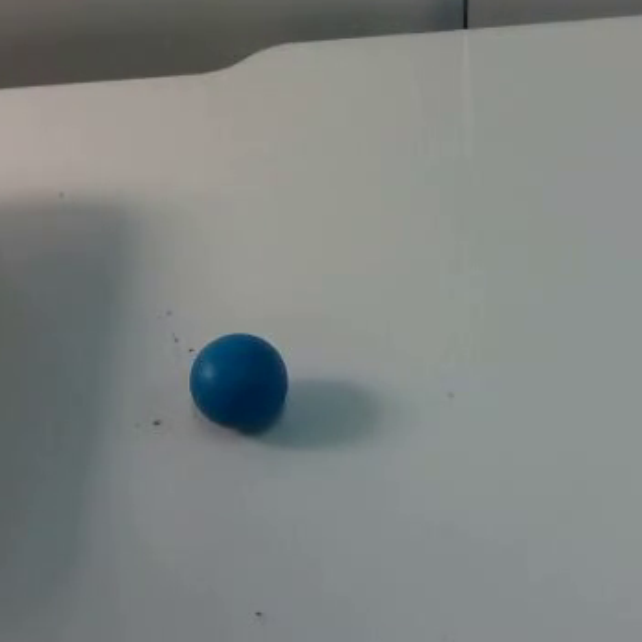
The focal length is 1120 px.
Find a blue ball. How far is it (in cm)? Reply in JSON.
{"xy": [240, 374], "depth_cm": 45.8}
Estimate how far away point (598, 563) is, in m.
0.44
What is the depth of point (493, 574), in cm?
43.6
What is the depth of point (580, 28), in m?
0.73
